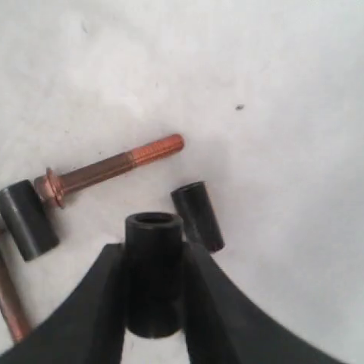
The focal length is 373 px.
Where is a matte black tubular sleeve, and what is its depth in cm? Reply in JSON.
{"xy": [152, 235], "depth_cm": 10.3}
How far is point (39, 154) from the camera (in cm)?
17.8
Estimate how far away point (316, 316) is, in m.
0.202
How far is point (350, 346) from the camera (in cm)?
20.4
